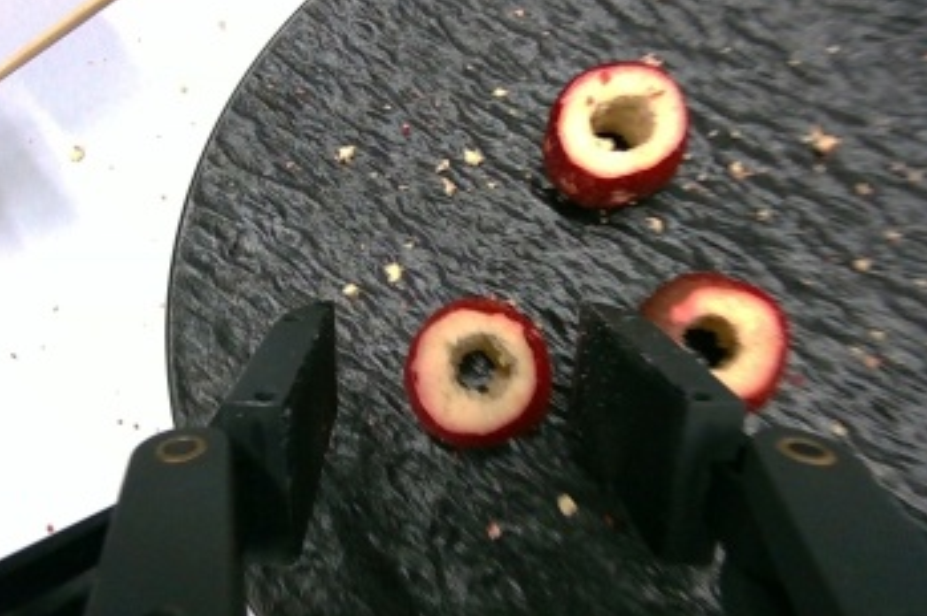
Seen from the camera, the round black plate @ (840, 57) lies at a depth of 126 millimetres.
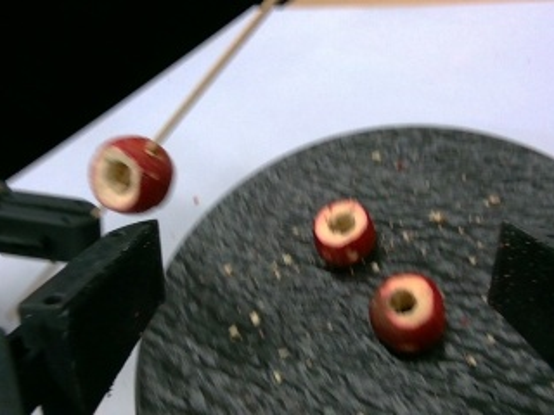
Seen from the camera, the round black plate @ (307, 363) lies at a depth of 156 millimetres.
